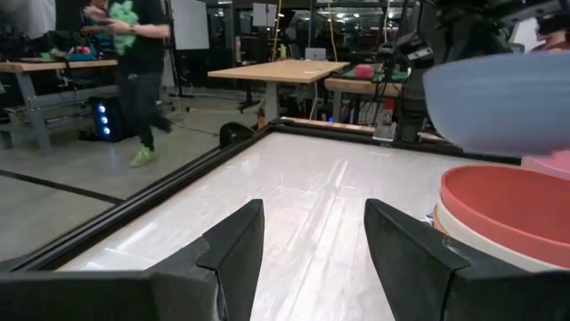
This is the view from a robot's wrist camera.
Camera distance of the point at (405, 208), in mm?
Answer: Looks like 461 millimeters.
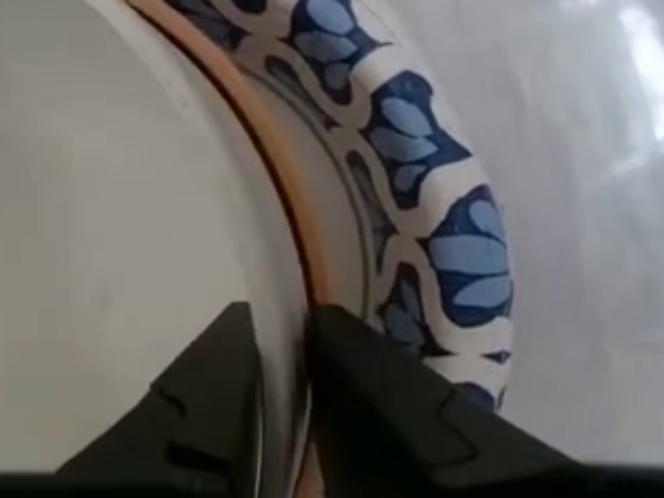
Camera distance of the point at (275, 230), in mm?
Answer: Looks like 96 millimeters.
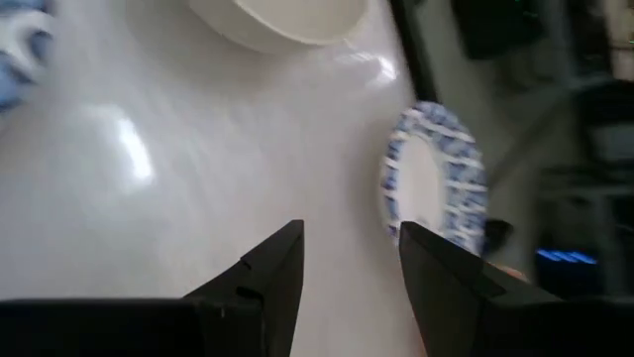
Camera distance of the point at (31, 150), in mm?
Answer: Looks like 178 millimeters.
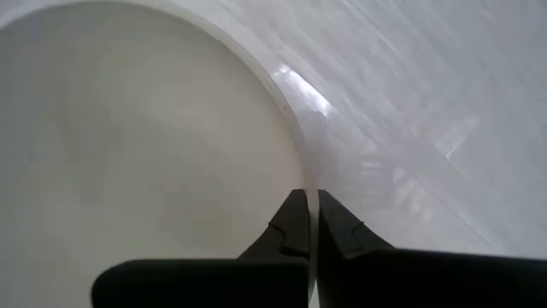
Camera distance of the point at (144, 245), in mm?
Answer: Looks like 148 millimeters.
